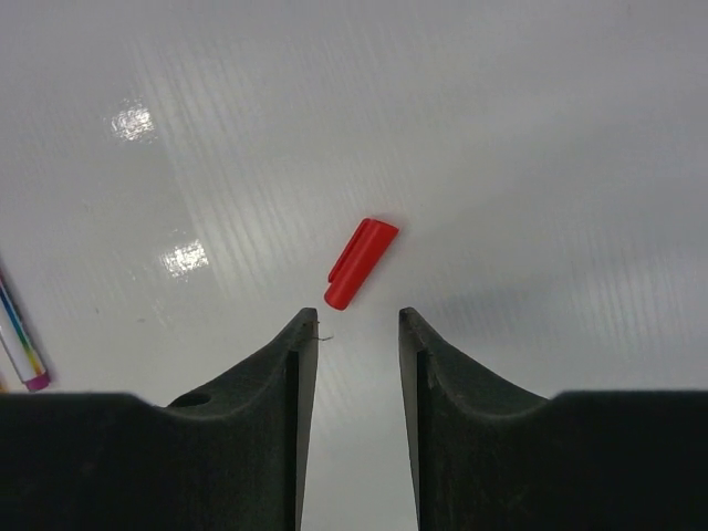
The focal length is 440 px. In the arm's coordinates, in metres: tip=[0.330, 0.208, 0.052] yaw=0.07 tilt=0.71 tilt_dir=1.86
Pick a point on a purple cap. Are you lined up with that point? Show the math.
Purple cap: pixel (40, 382)
Where the gripper would land if lowered vertically: (374, 291)
Gap right in the picture ~ -0.171 m
Gap up in the picture ~ -0.052 m
Picture right, in the arm's axes = (cos(yaw), sin(yaw)) = (cos(0.07), sin(0.07)) = (0.998, 0.070)
Picture up, in the arm's axes = (-sin(yaw), cos(yaw)) = (-0.070, 0.998)
Move = gap right * picture right + gap up * picture up = -0.171 * (0.998, 0.070) + (-0.052) * (-0.070, 0.998) = (-0.167, -0.064) m
Target = tip + move = (0.330, 0.208) + (-0.167, -0.064) = (0.163, 0.144) m
Length of the move = sqrt((-0.167)**2 + (-0.064)**2) = 0.179 m
Lined up (within 0.02 m)? 0.179 >= 0.02, so no
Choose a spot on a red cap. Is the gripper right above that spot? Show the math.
Red cap: pixel (374, 235)
Where the gripper would land if lowered vertically: (374, 291)
Gap right in the picture ~ 0.002 m
Gap up in the picture ~ 0.025 m
Picture right, in the arm's axes = (cos(yaw), sin(yaw)) = (cos(0.07), sin(0.07)) = (0.998, 0.070)
Picture up, in the arm's axes = (-sin(yaw), cos(yaw)) = (-0.070, 0.998)
Move = gap right * picture right + gap up * picture up = 0.002 * (0.998, 0.070) + 0.025 * (-0.070, 0.998) = (0.000, 0.025) m
Target = tip + move = (0.330, 0.208) + (0.000, 0.025) = (0.330, 0.233) m
Length of the move = sqrt(0.000**2 + 0.025**2) = 0.025 m
Lined up (within 0.02 m)? 0.025 >= 0.02, so no
